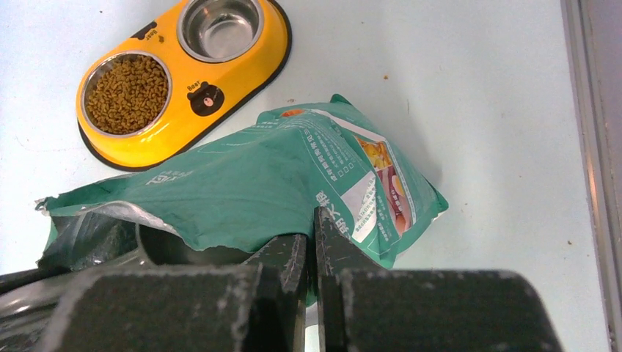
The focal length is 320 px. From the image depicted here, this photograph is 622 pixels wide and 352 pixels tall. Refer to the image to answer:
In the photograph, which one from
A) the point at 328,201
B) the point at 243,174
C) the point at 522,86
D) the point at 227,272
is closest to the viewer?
the point at 227,272

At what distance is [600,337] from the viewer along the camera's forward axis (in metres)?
0.400

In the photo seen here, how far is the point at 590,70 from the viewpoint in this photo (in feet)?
1.590

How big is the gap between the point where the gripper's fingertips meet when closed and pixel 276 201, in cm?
2.7

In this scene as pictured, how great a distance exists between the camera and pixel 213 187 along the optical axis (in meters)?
0.131

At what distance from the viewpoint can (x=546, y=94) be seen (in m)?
0.471

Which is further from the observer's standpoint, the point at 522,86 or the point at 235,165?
the point at 522,86

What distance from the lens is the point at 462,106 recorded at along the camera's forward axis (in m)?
0.474

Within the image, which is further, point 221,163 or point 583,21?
point 583,21

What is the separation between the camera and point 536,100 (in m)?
0.469

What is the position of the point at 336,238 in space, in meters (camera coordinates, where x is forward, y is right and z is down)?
(0.101, 0.007, 0.020)

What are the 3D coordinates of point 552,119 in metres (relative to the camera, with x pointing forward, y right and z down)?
(0.462, 0.354, -0.086)

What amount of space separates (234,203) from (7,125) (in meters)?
0.620

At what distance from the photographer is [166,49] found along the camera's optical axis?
0.473m

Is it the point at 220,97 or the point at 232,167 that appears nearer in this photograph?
the point at 232,167

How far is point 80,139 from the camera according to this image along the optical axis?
0.501 m

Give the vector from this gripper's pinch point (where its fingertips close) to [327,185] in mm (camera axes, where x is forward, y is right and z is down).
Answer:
(16, 8, -13)

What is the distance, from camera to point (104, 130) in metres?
0.457

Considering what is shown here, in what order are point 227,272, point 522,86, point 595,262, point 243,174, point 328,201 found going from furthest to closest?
point 522,86
point 595,262
point 328,201
point 243,174
point 227,272

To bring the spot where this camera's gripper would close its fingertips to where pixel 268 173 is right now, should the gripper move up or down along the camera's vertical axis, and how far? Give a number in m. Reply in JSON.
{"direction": "up", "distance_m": 0.019}

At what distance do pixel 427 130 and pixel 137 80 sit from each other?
0.441 metres

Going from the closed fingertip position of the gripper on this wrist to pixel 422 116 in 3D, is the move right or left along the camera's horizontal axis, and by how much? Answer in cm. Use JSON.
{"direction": "right", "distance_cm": 16.4}

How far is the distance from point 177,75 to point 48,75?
0.258m

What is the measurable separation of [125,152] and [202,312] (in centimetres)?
51.0

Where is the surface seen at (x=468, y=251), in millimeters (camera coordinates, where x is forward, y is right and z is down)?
(431, 212, 101)

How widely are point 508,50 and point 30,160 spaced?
2.548 feet

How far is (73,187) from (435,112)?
567 millimetres
